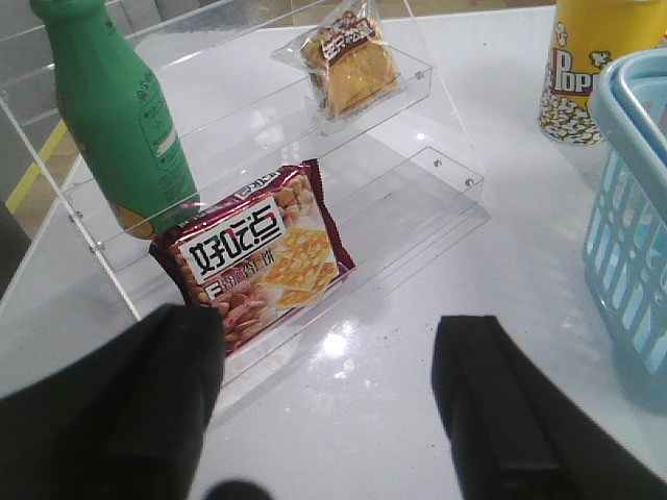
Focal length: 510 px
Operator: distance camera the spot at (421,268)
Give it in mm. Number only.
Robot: 486
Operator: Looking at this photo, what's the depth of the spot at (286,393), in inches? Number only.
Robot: 16.1
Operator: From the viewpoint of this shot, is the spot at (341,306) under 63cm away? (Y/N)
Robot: Y
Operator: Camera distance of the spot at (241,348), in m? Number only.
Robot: 0.409
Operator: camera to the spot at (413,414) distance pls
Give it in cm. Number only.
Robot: 39.0
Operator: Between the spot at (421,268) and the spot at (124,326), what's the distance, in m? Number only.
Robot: 0.279
